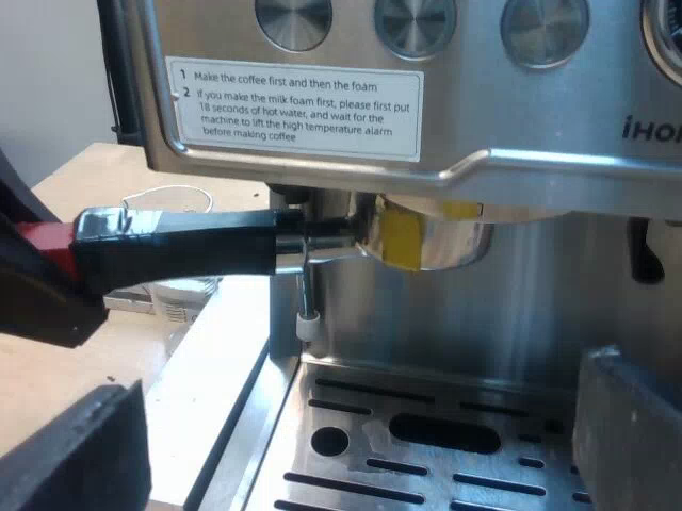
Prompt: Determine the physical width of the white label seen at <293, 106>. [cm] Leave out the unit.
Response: 2.5

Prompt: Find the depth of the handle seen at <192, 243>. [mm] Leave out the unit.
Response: 245

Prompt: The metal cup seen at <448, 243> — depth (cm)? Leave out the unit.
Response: 24.0

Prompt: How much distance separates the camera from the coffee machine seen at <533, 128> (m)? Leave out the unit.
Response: 0.169

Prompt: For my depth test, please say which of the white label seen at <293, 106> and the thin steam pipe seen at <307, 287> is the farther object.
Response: thin steam pipe

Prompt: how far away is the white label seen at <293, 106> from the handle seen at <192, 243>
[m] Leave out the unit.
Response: 0.088

